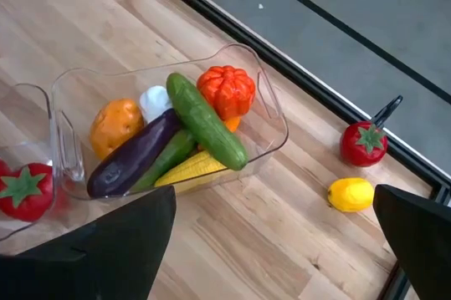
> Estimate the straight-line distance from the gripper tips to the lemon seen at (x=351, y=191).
~30.1 cm
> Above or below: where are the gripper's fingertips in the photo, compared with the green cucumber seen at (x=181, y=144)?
below
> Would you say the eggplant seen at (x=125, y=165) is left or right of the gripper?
left
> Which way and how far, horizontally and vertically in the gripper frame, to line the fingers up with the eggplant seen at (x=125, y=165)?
left 15.8 cm, down 6.8 cm
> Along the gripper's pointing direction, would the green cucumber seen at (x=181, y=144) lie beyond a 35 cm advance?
no
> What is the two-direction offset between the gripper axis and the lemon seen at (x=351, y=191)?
right 12.5 cm, down 13.1 cm
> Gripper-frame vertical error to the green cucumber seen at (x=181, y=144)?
down 6.9 cm
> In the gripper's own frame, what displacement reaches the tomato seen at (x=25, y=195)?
left 27.3 cm, down 10.0 cm, forward 17.5 cm
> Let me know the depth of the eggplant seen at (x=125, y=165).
~31.1 cm
